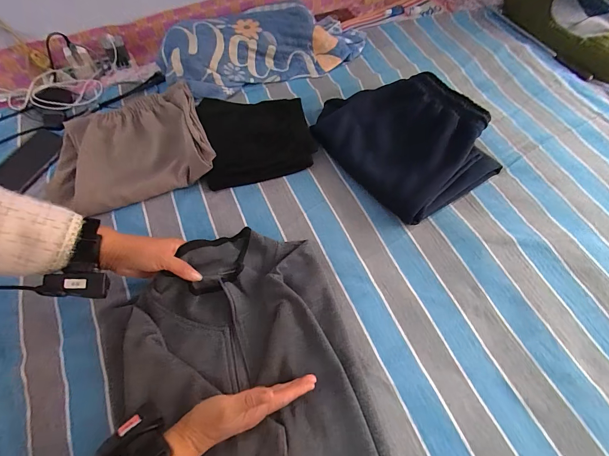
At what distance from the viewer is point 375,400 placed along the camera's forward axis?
465 mm

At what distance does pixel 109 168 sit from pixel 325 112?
0.453m

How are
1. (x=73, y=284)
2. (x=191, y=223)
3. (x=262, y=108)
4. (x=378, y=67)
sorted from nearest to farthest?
(x=73, y=284)
(x=191, y=223)
(x=262, y=108)
(x=378, y=67)

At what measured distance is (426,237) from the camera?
59.7cm

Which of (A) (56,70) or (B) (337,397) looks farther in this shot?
(A) (56,70)

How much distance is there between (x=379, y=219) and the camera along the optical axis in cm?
61.0

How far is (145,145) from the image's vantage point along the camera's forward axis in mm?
653

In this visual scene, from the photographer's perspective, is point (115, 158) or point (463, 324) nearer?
point (463, 324)

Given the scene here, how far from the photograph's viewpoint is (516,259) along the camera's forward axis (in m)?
0.580

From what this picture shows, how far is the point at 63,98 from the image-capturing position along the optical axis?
2.416ft

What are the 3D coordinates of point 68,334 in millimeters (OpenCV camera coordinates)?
(-357, 161, 496)

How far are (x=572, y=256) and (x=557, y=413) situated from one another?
27.4cm

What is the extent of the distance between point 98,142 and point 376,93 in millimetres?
583

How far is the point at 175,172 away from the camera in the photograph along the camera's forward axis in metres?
0.634

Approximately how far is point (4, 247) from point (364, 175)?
550 mm

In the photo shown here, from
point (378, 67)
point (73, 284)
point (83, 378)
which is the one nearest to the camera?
point (73, 284)

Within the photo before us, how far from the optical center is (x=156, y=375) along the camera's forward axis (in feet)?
1.521

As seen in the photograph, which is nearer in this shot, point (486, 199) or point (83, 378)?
point (83, 378)

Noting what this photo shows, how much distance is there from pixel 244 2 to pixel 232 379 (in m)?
0.901

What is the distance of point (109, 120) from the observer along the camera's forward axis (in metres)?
0.667

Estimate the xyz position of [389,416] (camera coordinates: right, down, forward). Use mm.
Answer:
(119, 263, 457)

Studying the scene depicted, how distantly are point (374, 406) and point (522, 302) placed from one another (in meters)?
0.303

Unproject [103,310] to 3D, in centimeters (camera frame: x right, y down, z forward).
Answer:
(-30.7, 12.5, 50.0)
